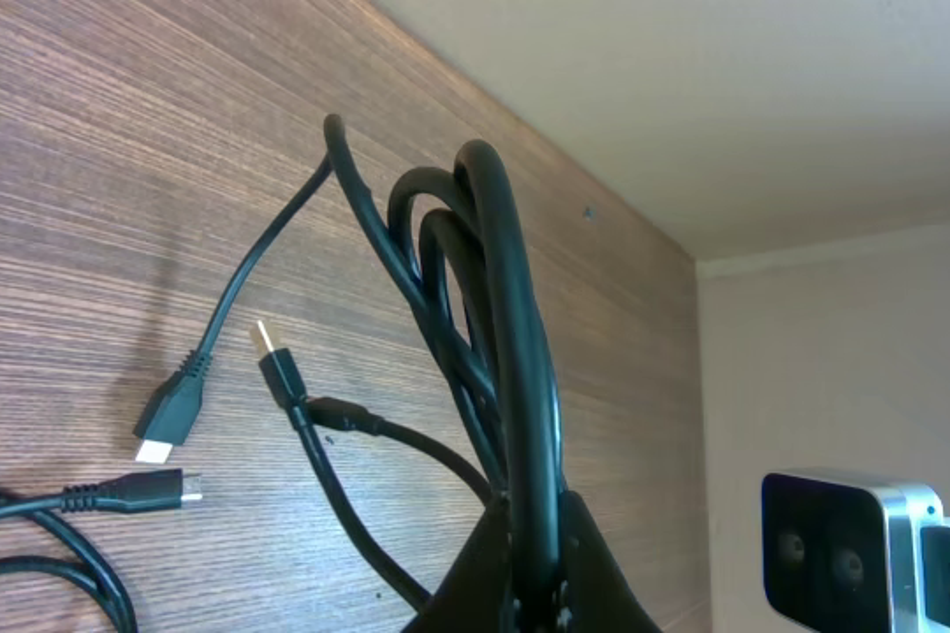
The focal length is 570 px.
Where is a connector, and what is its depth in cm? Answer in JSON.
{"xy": [175, 403], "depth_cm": 26.2}
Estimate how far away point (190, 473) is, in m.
0.266
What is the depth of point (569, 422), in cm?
54.7
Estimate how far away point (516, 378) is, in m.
0.083
